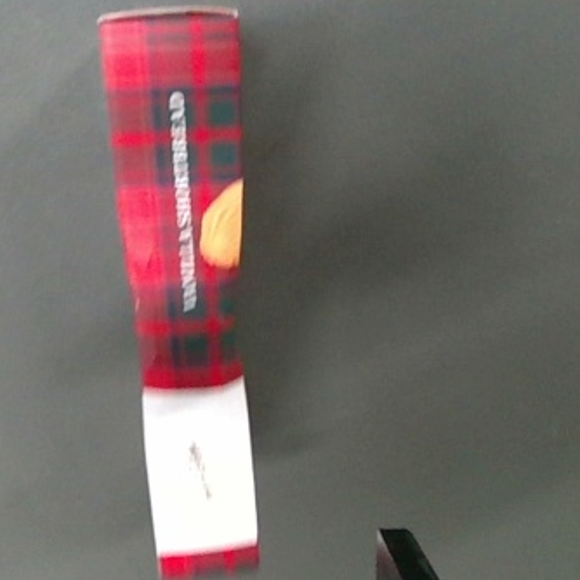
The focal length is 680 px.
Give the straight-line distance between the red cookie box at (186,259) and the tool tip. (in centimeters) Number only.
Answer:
9.1
